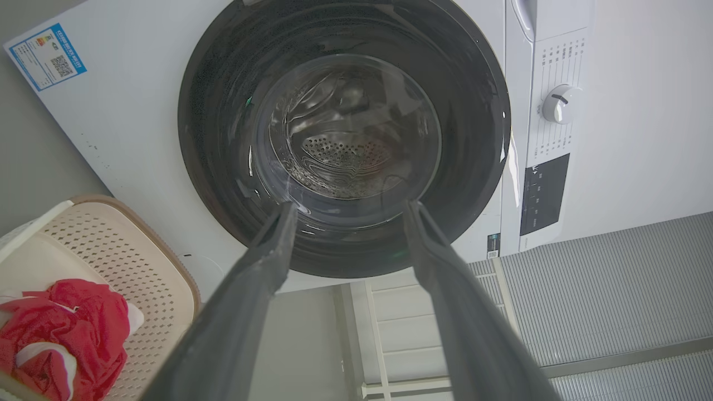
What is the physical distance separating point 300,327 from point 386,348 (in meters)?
0.75

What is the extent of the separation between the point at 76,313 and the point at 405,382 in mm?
1659

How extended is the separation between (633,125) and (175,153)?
81.6 cm

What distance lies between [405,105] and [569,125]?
275mm

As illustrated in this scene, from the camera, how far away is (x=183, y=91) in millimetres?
375

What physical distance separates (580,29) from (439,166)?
0.27 meters

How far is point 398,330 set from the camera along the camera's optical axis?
1697 mm

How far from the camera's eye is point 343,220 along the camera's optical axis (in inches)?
21.43

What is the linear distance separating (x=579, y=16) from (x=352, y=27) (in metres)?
0.31

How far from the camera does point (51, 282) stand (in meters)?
0.40

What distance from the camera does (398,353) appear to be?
1.64 metres

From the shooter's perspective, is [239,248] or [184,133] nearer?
[184,133]

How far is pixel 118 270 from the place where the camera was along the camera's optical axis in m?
0.48

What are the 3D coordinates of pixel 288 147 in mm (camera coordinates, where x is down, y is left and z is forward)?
(-83, 118, 499)

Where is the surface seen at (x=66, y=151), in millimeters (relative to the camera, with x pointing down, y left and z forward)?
(-74, 511, 467)

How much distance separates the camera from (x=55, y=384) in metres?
0.30

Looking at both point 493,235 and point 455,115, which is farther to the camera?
point 493,235

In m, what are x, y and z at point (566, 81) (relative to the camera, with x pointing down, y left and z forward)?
(-0.168, -0.319, 0.400)

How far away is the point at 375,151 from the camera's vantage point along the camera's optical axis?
49.2cm

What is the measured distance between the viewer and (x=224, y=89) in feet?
1.25
